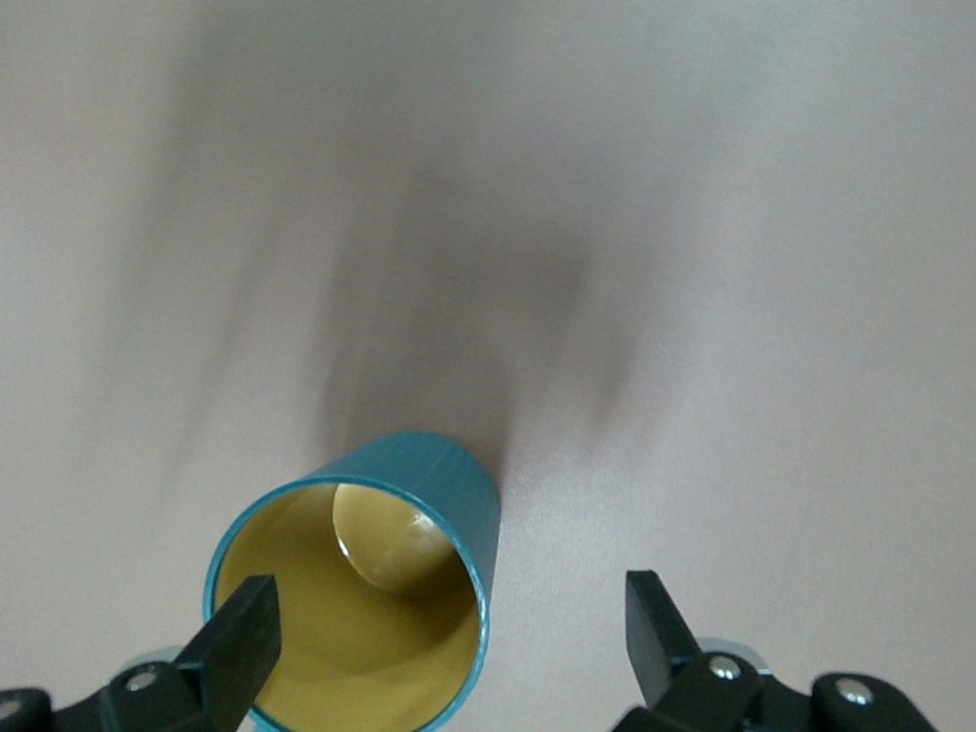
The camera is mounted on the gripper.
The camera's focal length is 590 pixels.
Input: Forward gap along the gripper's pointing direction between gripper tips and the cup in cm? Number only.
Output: 8.1
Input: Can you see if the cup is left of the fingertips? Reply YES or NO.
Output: YES.
